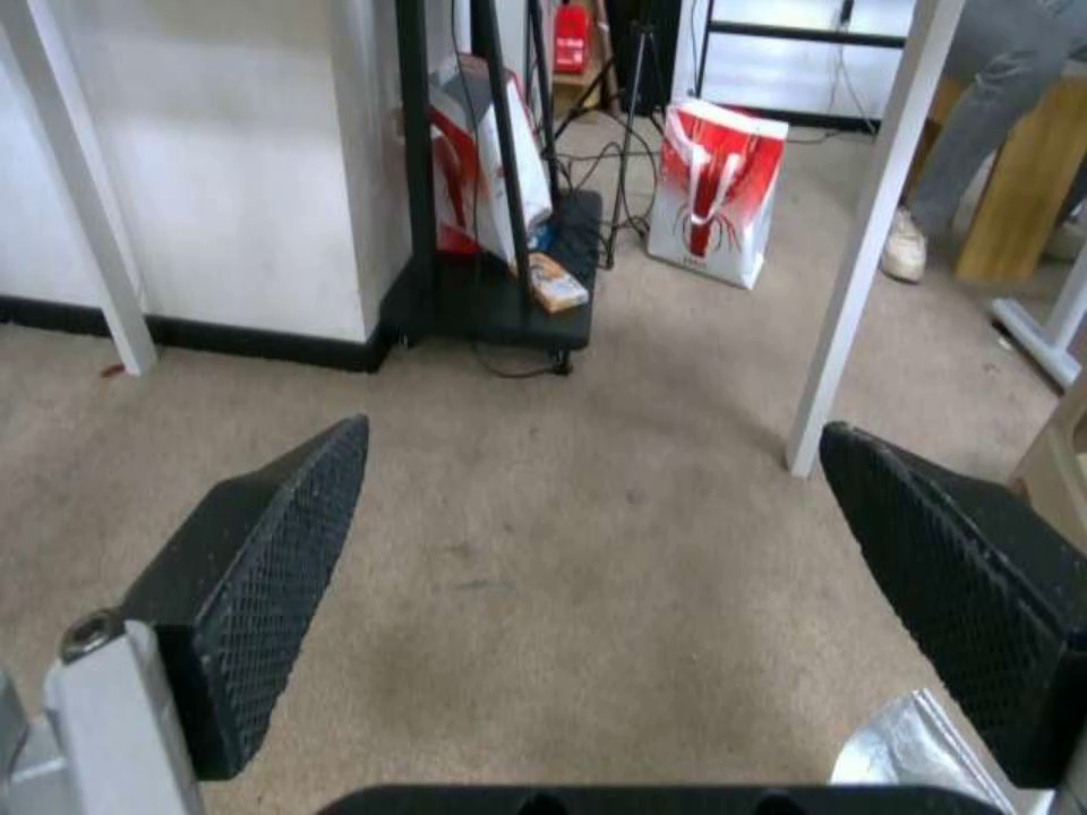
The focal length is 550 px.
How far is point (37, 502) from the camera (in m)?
0.807
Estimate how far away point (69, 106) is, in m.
0.896
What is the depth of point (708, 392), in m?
1.102
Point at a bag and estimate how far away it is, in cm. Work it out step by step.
Position in the image: (722, 154)
Opposite edges: (659, 182), (772, 203)
Size in the image = √((772 − 659)² + (203 − 182)²) = 115 px
Actual size ≈ 28.2 cm
Depth = focal length × actual size ÷ size in the image = 550 × 28.2 ÷ 115 = 134.9 cm
